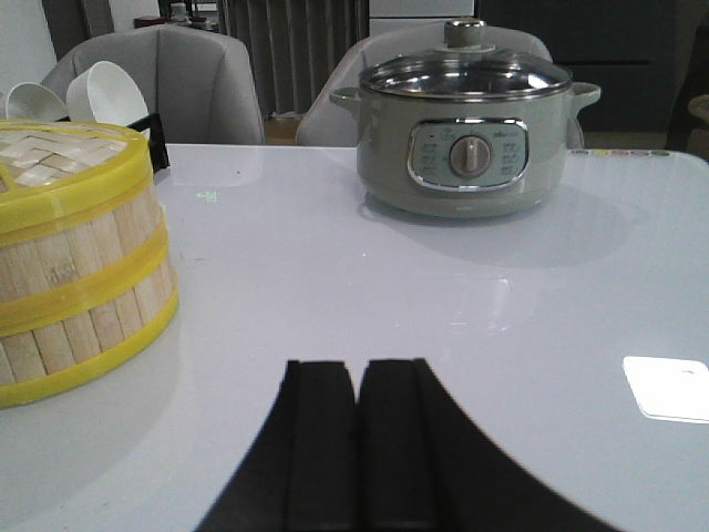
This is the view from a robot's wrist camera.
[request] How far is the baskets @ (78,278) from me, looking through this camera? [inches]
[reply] about 14.3 in
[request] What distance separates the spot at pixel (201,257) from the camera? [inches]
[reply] about 21.8 in
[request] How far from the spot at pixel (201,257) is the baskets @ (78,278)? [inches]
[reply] about 7.6 in
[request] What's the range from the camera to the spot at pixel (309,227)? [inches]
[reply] about 24.2 in
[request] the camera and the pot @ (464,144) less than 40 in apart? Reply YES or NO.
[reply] YES
